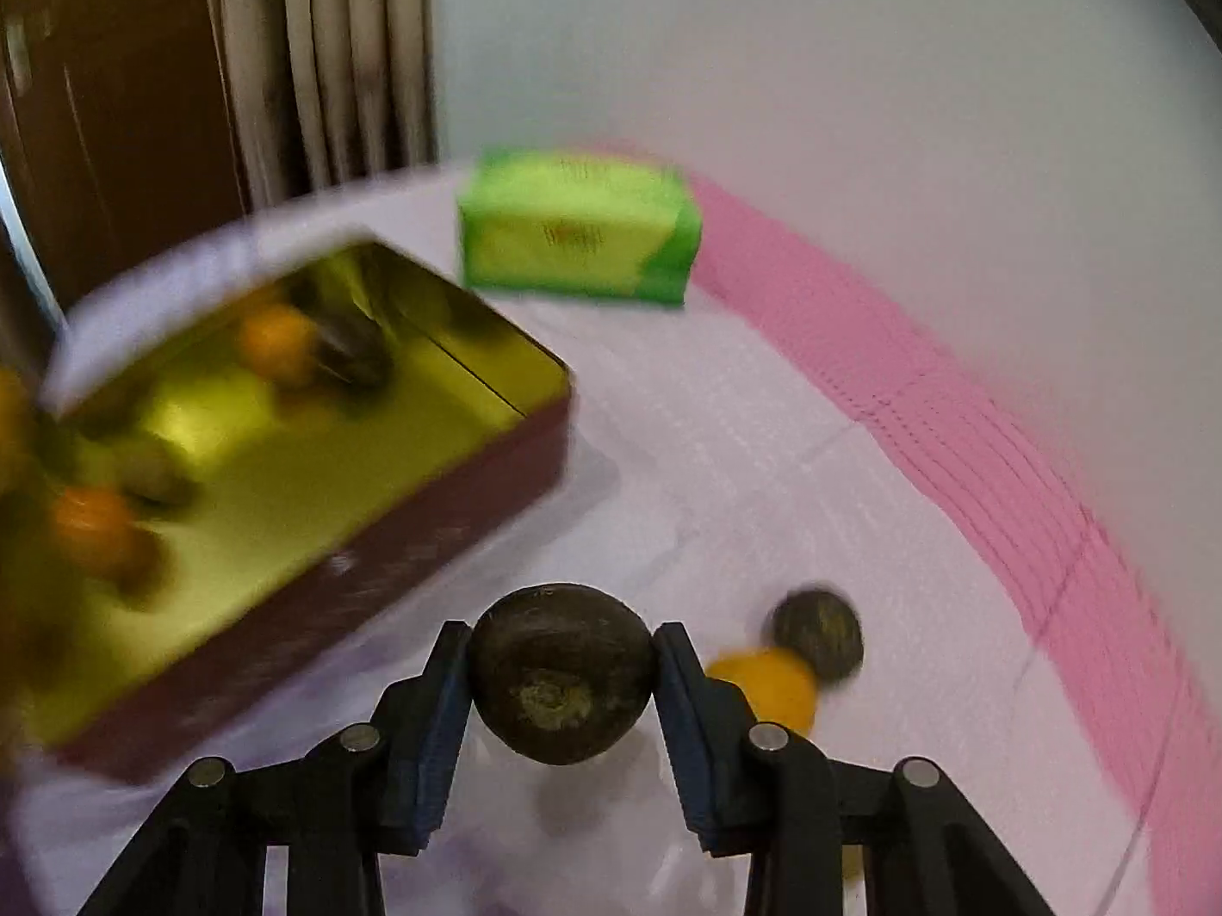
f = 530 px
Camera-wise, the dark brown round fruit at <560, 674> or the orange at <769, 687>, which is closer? dark brown round fruit
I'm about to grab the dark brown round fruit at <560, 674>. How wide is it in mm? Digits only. 39
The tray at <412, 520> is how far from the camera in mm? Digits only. 155
